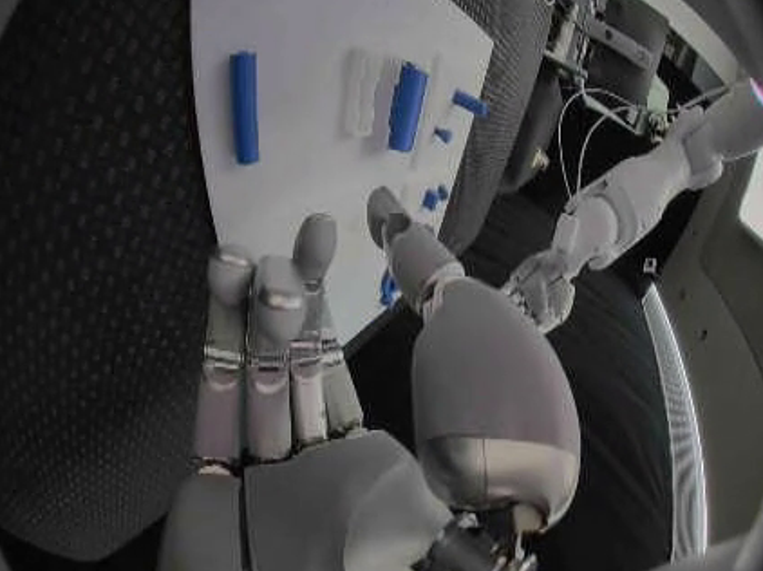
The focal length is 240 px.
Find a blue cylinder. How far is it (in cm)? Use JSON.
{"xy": [243, 67], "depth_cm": 9.2}
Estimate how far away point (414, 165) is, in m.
0.28
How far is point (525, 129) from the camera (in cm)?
108.6
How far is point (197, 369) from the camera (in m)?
0.18
